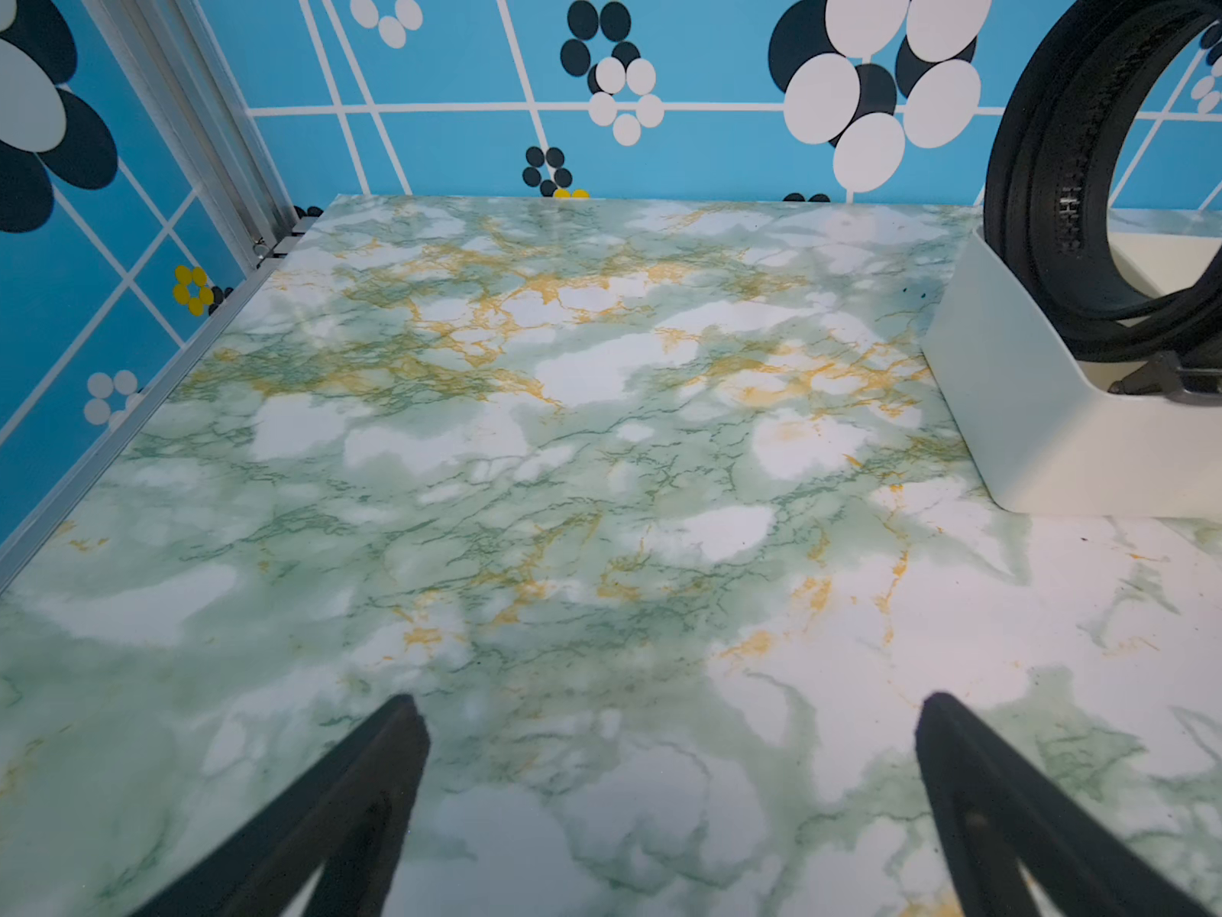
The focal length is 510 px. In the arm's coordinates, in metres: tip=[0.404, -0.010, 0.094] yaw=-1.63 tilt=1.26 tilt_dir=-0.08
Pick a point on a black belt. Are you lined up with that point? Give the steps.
Black belt: at (1102, 81)
Where the gripper would land if it went straight down: (649, 823)
Error right in the image ≈ 0.189 m
Error up in the image ≈ 0.222 m
Image right, in the arm's axes = (cos(yaw), sin(yaw)) = (cos(-1.63), sin(-1.63)) = (-0.059, -0.998)
Image up, in the arm's axes = (-sin(yaw), cos(yaw)) = (0.998, -0.059)
Move = error right · image right + error up · image up = 0.189 · (-0.059, -0.998) + 0.222 · (0.998, -0.059) = (0.210, -0.202) m
New position = tip + move = (0.404, -0.010) + (0.210, -0.202) = (0.614, -0.212) m
Distance to move = √(0.210² + (-0.202)²) = 0.291 m
Lined up (within 0.02 m)? 0.291 ≥ 0.02, so no
